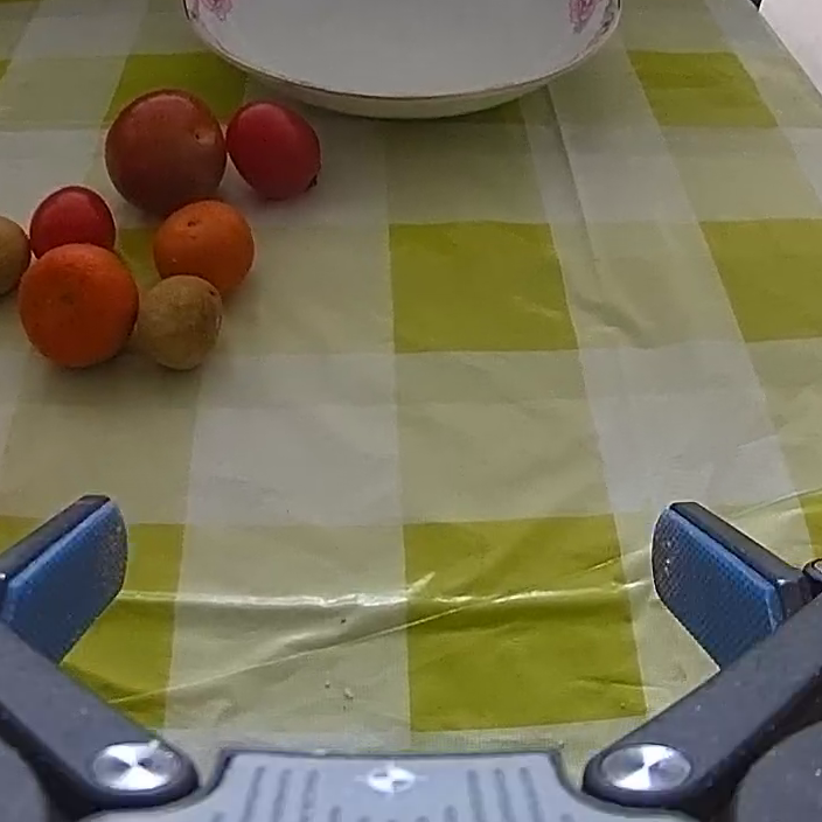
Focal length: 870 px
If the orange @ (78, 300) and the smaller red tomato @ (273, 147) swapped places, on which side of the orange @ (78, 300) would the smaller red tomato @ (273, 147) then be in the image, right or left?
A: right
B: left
B
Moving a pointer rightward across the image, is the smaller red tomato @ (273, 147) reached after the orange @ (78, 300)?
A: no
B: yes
B
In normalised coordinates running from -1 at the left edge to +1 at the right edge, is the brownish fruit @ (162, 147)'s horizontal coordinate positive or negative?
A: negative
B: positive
A
